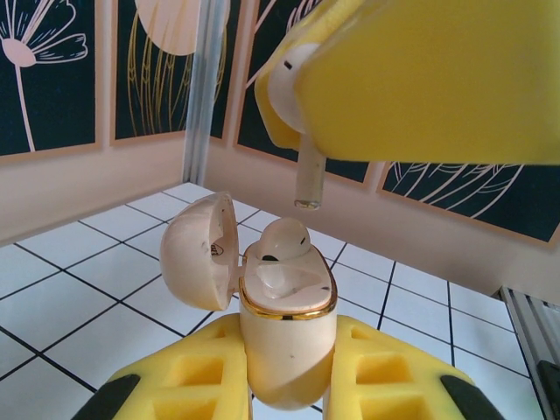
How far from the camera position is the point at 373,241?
753mm

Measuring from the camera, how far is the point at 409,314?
0.53 m

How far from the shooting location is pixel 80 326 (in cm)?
37.7

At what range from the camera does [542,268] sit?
2.091ft

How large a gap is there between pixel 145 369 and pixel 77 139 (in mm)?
612

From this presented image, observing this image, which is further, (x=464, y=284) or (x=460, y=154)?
(x=464, y=284)

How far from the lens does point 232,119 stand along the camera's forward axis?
81.1 centimetres

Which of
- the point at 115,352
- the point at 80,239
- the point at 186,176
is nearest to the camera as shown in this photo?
the point at 115,352

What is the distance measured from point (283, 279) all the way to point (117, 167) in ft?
2.21

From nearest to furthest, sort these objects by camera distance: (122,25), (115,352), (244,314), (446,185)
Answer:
(244,314)
(115,352)
(122,25)
(446,185)

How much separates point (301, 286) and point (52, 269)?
0.48m

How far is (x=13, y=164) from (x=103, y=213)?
6.14 inches

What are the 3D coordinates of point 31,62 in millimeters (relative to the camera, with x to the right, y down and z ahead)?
(-337, -204, 469)

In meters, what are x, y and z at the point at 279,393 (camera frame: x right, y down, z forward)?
(0.000, 0.038, 0.073)

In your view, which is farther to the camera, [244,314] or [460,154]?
[244,314]

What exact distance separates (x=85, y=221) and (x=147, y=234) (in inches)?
4.11

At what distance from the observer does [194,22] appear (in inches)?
28.55

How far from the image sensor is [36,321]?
1.217 feet

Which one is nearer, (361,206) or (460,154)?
(460,154)

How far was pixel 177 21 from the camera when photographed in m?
0.68

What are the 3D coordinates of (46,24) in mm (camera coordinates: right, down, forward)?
(-317, -258, 470)

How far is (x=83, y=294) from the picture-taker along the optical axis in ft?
1.39

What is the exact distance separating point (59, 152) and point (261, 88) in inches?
23.37
